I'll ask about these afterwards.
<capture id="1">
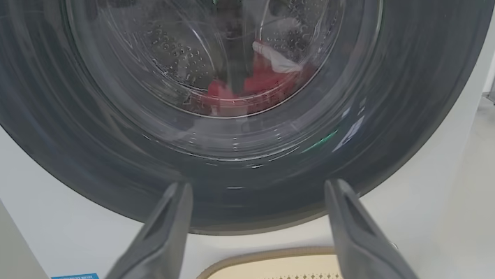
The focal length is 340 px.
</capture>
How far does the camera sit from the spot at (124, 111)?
36.9 centimetres
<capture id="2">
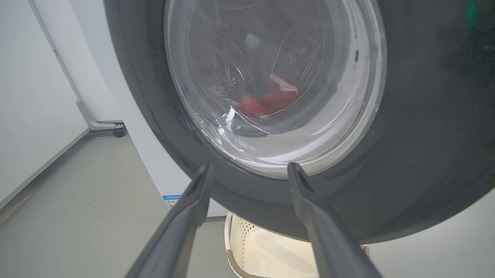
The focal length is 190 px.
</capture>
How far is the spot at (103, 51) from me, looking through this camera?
27.6 centimetres
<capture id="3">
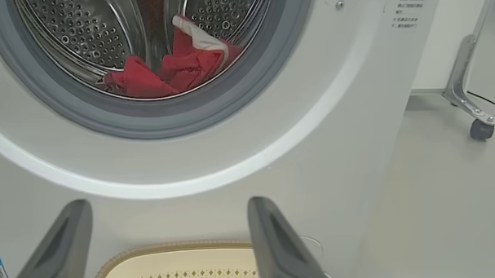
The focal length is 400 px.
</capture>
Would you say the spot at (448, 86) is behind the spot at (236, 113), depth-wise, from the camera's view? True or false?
true
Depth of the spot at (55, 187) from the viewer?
43.5 centimetres
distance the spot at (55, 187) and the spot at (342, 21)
35.6 centimetres
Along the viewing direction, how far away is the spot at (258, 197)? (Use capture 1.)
38.5 centimetres
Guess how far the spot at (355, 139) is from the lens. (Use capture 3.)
48.0 centimetres
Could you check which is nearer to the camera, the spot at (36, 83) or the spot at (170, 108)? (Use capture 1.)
the spot at (36, 83)
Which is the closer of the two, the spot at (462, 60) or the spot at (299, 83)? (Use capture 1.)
the spot at (462, 60)
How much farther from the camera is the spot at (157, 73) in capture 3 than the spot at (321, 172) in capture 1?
7.9 centimetres
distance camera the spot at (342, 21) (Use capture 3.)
41.4 centimetres
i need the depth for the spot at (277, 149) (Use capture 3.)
46.9 centimetres
